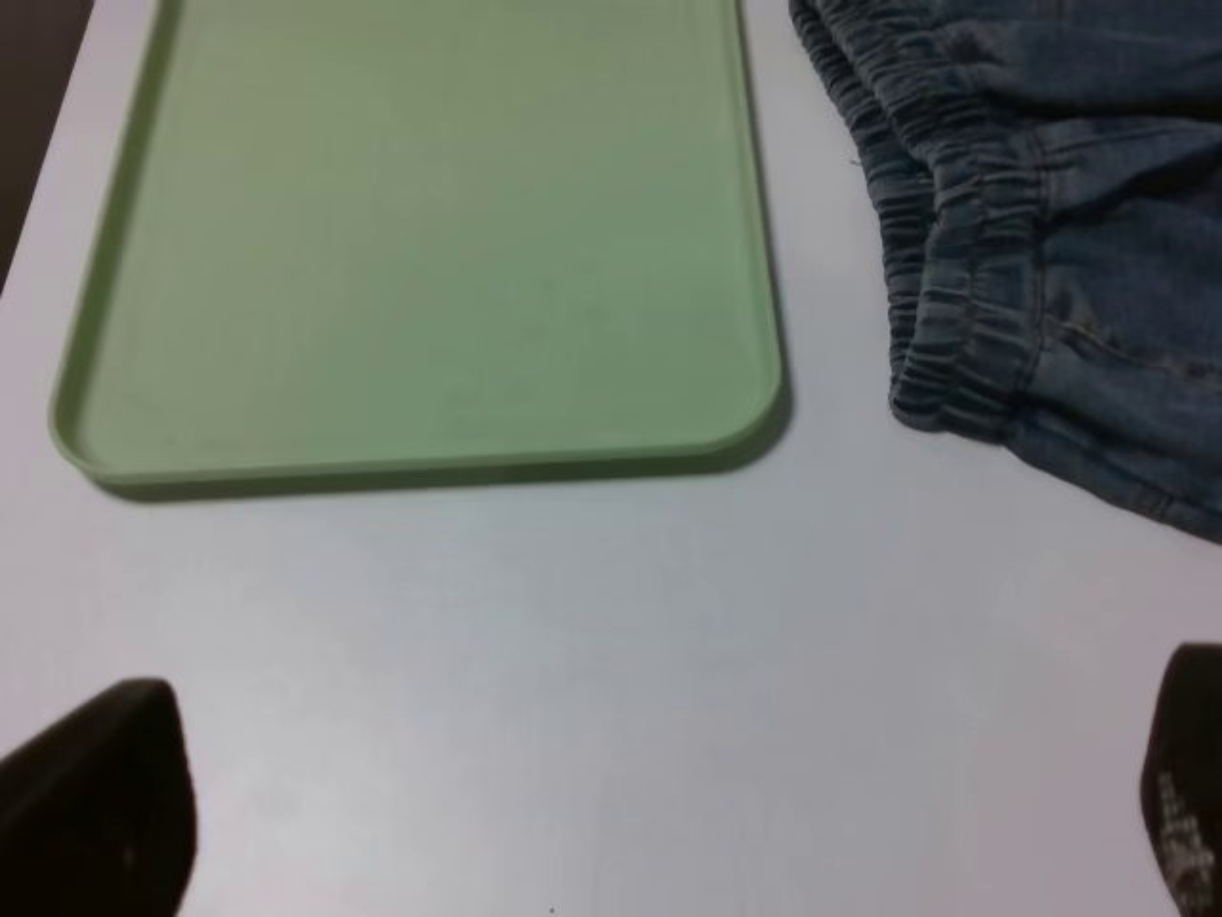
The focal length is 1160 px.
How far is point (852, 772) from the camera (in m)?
0.349
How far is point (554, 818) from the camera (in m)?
0.346
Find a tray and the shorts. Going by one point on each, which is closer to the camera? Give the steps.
Tray: pixel (413, 234), depth: about 48.2 cm
Shorts: pixel (1110, 214), depth: about 41.6 cm
Comparison: 41.6 < 48.2
Answer: shorts
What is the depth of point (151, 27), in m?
0.556
